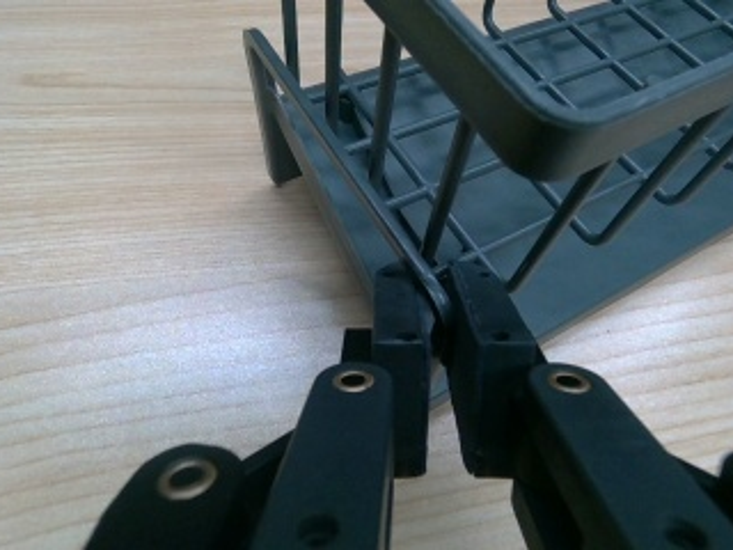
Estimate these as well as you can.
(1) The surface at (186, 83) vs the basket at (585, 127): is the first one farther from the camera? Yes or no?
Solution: yes
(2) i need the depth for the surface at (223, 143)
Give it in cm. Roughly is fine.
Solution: 18
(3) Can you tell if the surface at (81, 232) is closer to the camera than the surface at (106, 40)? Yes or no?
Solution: yes
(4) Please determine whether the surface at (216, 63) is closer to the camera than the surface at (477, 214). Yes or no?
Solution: no
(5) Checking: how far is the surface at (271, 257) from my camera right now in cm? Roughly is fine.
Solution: 16
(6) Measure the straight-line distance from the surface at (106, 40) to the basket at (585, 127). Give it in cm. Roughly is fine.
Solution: 21
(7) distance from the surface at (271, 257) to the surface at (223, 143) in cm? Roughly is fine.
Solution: 5
